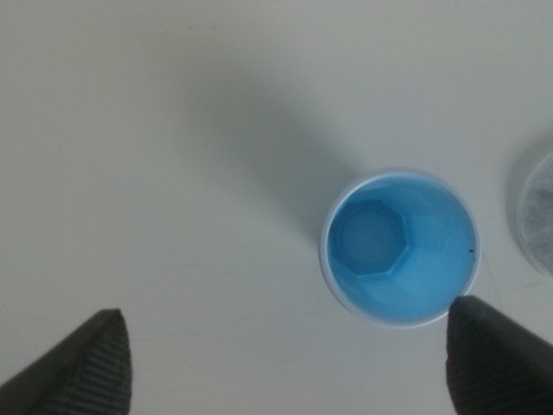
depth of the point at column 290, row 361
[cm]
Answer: It's 31.1cm away.
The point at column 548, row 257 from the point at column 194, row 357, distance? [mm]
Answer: approx 219mm
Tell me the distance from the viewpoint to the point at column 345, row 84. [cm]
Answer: Estimated at 31.8cm.
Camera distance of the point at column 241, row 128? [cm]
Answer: Close to 31.7cm.
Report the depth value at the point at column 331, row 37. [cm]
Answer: 32.0cm from the camera.
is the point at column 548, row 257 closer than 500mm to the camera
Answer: yes
